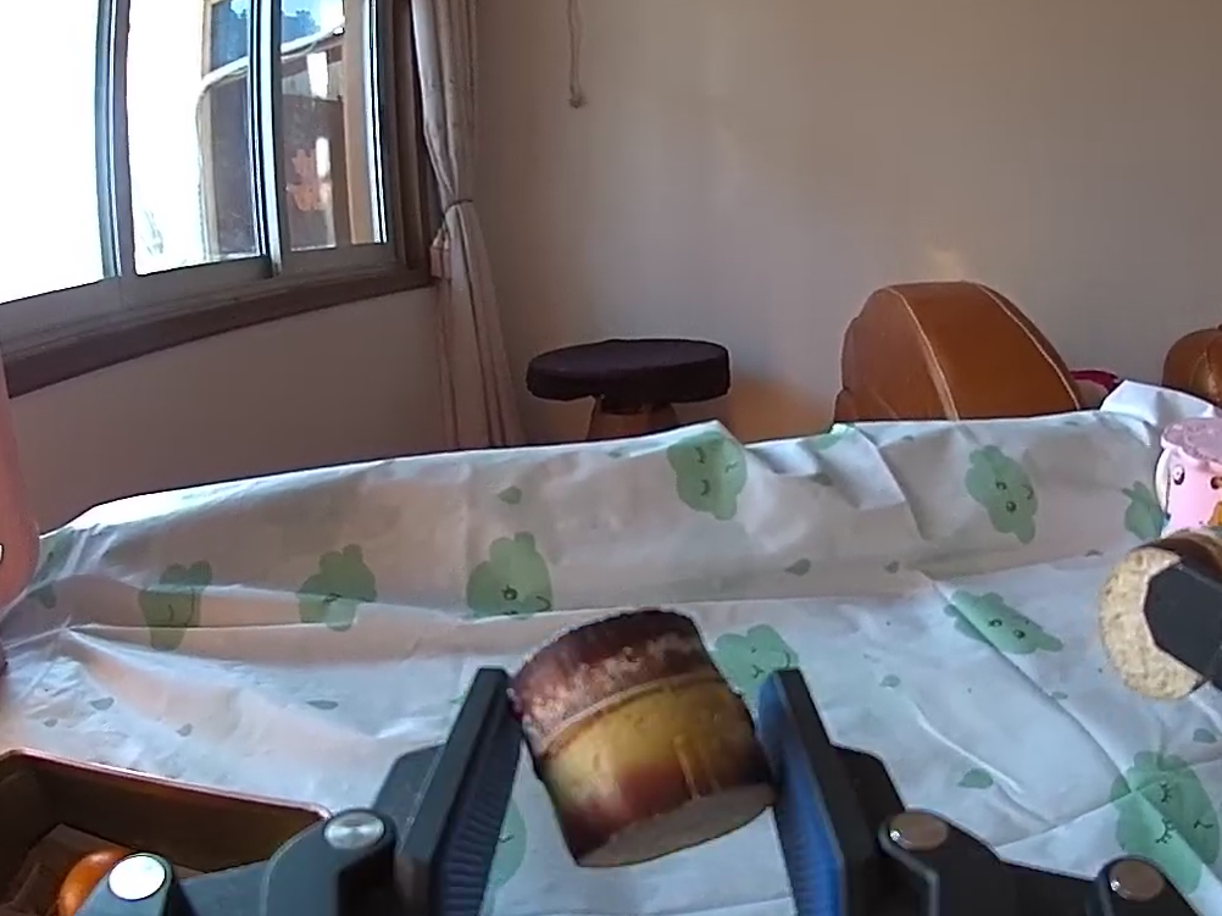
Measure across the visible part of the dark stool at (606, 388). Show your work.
Real span ≈ 54.4 cm
Endpoints: (538, 396), (730, 376)
Span in pixels = √((730 - 538)² + (396 - 376)²) = 193 px
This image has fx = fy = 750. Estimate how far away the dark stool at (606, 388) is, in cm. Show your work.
Distance from the camera = focal length × real span / span in pixels = 750 × 54.4 / 193 = 211.4 cm
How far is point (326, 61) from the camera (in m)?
1.769
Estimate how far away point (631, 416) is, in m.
2.125
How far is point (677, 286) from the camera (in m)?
2.440
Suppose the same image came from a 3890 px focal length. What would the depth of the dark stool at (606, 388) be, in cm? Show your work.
Distance from the camera = focal length × real span / span in pixels = 3890 × 54.4 / 193 = 1096.5 cm
